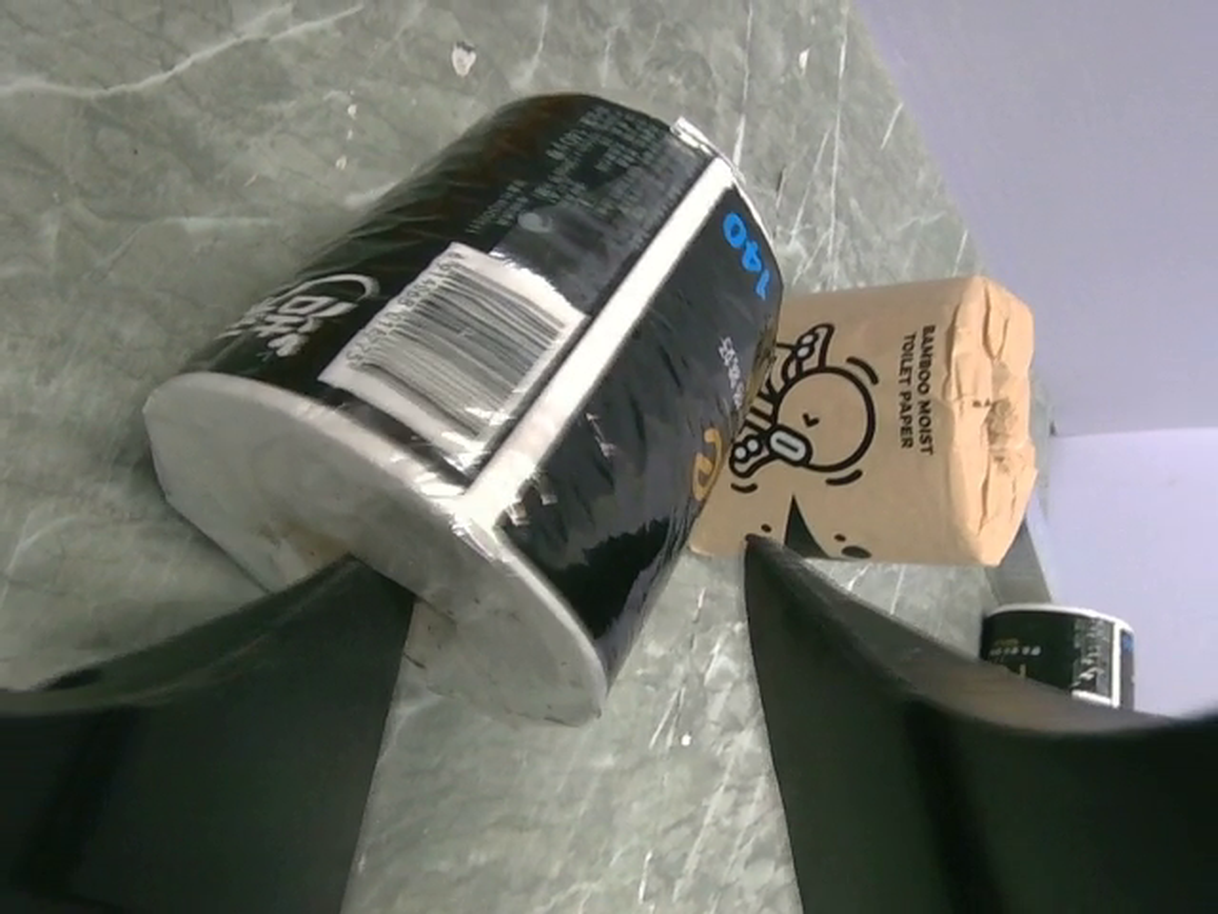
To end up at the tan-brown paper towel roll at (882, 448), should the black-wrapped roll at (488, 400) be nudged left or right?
Right.
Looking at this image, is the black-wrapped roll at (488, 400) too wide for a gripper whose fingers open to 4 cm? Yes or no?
Yes.
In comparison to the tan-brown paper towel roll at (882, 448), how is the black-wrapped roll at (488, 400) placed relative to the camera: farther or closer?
Closer.
